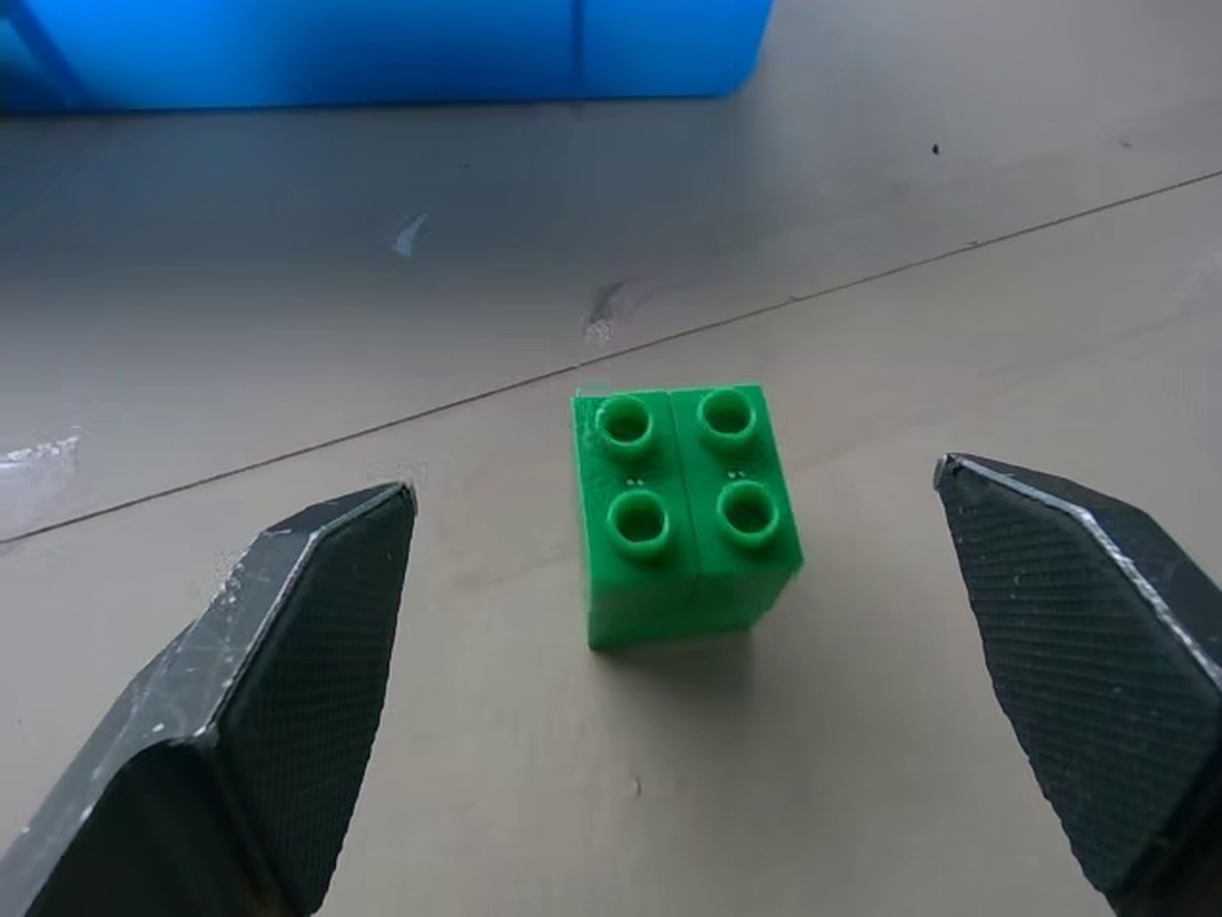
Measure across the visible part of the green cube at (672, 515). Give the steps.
Real size ≈ 3.2 cm
Edge pixels: (582, 522), (790, 507)
Apparent size = sqrt((790 - 582)^2 + (522 - 507)^2) = 209 px
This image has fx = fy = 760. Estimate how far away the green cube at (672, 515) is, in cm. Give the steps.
Distance = focal length * real size / apparent size = 760 * 3.2 / 209 = 11.6 cm
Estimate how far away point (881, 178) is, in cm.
21.1
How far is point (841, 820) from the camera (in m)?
0.124
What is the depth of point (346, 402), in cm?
16.4
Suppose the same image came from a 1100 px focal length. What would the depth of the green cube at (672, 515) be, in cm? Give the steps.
Distance = focal length * real size / apparent size = 1100 * 3.2 / 209 = 16.8 cm
